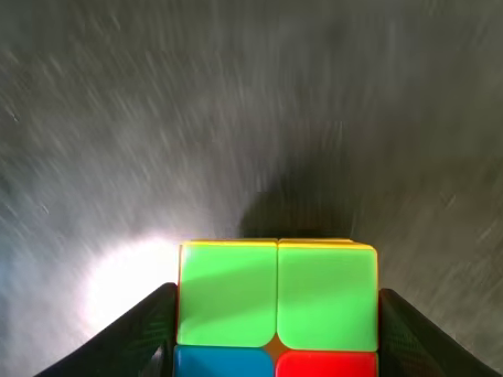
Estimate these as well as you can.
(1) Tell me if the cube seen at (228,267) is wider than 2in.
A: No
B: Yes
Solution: A
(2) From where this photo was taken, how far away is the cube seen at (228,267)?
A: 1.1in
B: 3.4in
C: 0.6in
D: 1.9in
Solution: B
